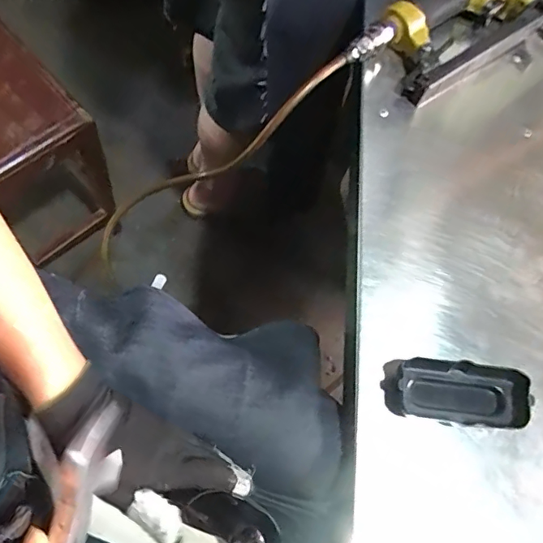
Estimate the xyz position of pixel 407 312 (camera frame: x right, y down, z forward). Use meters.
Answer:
(0.125, 0.042, 0.480)

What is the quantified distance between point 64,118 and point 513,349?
0.767 m

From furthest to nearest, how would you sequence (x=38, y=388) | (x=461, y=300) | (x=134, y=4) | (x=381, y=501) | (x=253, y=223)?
(x=134, y=4) → (x=253, y=223) → (x=461, y=300) → (x=381, y=501) → (x=38, y=388)

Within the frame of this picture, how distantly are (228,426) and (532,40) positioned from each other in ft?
1.832

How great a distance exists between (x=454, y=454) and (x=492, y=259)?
0.631ft

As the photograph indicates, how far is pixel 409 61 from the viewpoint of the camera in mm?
595

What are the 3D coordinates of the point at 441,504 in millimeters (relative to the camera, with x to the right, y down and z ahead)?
(148, 205, 427)

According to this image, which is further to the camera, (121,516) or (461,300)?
(461,300)

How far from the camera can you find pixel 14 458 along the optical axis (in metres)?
0.413

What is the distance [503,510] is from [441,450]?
2.72 inches

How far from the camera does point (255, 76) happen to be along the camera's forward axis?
2.597 feet

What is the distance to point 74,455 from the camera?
0.238 meters

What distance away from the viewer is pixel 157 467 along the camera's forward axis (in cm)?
35.8

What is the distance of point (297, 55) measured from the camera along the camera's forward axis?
27.37 inches

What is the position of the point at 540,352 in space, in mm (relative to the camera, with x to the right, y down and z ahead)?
(249, 79, 485)

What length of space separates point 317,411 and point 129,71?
1.252 meters

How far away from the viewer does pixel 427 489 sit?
43.2 centimetres

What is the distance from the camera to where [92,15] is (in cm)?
143.5

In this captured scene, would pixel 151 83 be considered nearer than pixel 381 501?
No

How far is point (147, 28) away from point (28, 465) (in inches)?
49.65

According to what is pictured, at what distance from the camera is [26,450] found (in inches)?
16.67

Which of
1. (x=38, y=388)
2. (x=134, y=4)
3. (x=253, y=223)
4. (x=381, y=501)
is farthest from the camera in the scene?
(x=134, y=4)

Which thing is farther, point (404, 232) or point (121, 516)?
point (404, 232)
